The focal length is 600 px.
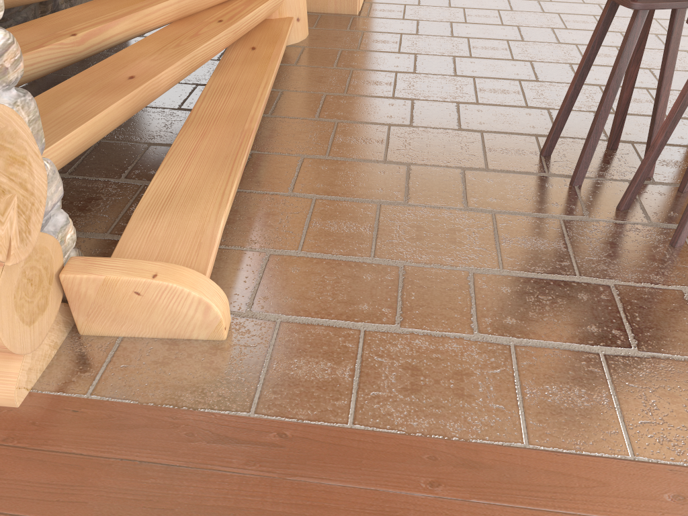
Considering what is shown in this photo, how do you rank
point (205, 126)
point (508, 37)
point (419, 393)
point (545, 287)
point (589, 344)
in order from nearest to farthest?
point (419, 393), point (589, 344), point (545, 287), point (205, 126), point (508, 37)

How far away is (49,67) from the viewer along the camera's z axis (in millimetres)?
2737

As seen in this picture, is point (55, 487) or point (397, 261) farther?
point (397, 261)

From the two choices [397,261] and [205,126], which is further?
[205,126]

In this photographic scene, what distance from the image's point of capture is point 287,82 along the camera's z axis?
3841mm

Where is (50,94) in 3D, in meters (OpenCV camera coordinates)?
(-1.23, -0.69, 2.50)

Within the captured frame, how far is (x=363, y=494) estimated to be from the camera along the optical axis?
1.61m

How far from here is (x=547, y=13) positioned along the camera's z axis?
5.21 metres

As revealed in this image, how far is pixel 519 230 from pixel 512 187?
0.37m

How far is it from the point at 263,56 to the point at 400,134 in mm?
1034

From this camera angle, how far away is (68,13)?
120 inches

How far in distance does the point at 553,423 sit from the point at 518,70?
2.98m

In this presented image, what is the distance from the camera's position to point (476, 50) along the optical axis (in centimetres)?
442

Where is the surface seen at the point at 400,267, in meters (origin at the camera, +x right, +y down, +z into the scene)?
(0.23, 0.04, 2.38)

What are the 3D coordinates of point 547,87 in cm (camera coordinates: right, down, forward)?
(132, -111, 388)

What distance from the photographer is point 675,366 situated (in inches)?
78.6

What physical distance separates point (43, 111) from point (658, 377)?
245 cm

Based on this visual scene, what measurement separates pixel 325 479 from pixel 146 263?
2.92ft

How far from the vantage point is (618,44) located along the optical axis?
15.1 feet

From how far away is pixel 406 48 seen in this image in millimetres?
4408

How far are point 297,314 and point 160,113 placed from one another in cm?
187

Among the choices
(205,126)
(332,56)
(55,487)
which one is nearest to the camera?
(55,487)
